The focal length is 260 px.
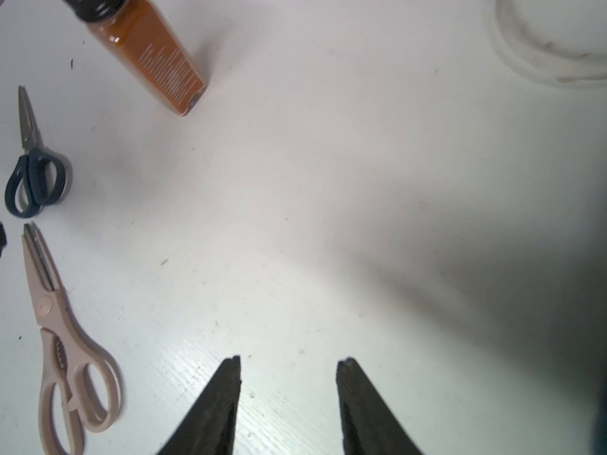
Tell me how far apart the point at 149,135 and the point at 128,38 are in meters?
0.091

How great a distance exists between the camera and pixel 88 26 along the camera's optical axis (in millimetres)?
154

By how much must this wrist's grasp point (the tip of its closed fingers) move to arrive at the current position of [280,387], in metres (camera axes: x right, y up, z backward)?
(-0.011, -0.057, -0.088)

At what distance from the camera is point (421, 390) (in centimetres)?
17.4

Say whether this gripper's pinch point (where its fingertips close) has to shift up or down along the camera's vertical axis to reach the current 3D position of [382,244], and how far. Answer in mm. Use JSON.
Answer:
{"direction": "up", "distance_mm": 38}

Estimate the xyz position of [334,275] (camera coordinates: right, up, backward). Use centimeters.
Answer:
(2.2, -3.3, -19.4)

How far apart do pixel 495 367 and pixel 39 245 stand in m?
0.390

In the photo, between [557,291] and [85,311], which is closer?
[557,291]

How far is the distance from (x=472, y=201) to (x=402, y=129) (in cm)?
7.2

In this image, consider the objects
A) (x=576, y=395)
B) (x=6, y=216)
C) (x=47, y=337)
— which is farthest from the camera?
(x=6, y=216)

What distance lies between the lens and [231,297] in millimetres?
199

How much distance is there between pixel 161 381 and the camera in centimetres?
19.3

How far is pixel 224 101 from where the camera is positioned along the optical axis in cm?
23.5

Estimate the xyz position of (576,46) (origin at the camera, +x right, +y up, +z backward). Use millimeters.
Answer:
(202, 126, -204)

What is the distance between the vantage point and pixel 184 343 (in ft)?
0.645

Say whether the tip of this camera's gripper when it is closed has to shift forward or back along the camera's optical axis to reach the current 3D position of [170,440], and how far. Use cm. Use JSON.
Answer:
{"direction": "back", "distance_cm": 3.8}

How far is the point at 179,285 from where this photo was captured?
20.6 cm

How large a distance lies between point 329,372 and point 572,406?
0.142 meters

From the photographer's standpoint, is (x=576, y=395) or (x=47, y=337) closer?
(x=576, y=395)

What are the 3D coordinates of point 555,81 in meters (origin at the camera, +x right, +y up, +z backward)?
(0.185, 0.101, -0.202)

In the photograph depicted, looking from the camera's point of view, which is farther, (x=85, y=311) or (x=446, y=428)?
(x=85, y=311)

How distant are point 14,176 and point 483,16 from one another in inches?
18.18

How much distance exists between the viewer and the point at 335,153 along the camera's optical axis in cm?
21.2

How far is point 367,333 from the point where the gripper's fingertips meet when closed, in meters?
0.104

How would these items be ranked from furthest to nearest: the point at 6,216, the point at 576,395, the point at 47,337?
the point at 6,216 > the point at 47,337 > the point at 576,395

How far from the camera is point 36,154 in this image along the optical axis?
24.5 centimetres

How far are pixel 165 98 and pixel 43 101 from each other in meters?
0.190
